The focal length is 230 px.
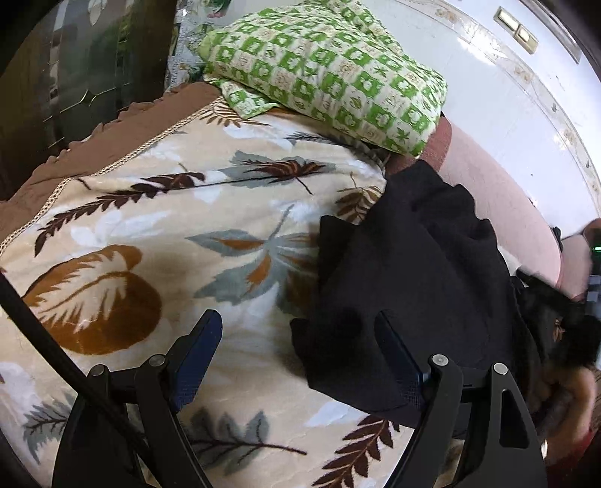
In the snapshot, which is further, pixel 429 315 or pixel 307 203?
pixel 307 203

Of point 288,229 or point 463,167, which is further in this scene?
point 463,167

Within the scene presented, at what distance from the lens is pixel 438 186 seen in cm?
21.0

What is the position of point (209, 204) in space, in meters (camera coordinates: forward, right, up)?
(0.246, -0.103, 0.053)

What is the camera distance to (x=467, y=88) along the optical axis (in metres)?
0.428

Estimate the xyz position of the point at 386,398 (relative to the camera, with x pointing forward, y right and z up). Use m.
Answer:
(0.109, 0.052, -0.087)

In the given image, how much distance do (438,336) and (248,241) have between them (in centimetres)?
18.9

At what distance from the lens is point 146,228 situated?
0.645ft

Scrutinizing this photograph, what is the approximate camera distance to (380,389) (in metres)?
0.111

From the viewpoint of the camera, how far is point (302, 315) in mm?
203

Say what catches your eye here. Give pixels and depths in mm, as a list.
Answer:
- green checked pillow (331, 74): 303 mm

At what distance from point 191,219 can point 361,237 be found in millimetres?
170

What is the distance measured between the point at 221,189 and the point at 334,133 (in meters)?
0.278

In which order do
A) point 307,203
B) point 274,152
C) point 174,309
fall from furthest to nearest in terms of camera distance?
1. point 274,152
2. point 307,203
3. point 174,309

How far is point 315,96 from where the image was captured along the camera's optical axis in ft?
1.115

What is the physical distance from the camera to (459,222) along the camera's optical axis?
0.179 metres

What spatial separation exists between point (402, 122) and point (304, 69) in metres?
0.192

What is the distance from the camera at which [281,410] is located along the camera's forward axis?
0.476 feet
